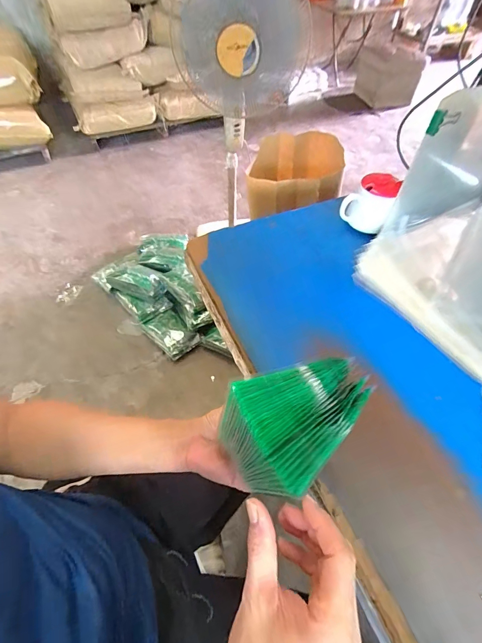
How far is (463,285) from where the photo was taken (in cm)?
57.5

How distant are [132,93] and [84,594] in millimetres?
2417

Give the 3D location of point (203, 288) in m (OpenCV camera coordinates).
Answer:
(-0.073, -0.064, 0.631)

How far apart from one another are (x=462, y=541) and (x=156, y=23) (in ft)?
6.844

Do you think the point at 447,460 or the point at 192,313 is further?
the point at 192,313

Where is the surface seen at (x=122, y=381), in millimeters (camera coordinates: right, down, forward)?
(-478, 241, 1328)

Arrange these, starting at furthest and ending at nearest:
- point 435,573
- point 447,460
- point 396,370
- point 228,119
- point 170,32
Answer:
point 170,32, point 228,119, point 396,370, point 447,460, point 435,573

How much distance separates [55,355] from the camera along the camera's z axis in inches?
55.68

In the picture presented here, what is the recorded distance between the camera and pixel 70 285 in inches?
62.64

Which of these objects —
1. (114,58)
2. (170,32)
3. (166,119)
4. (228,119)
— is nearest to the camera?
(228,119)

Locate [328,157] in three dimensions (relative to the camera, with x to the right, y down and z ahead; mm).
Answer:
(298, -555, 1115)

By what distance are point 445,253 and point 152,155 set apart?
6.902 ft

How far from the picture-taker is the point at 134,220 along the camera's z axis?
6.161 feet

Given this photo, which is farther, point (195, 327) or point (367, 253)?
point (195, 327)

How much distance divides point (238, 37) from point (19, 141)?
1.918 metres

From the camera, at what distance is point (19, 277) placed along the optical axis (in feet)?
5.439

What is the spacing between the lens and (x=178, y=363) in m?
1.363

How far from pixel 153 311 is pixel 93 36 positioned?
5.375 ft

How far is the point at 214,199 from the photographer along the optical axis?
184.5 cm

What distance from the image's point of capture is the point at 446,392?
1.622 feet

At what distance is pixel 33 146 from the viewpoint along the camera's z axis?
7.128ft

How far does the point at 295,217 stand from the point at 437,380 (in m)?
0.407

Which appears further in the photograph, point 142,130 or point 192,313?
point 142,130
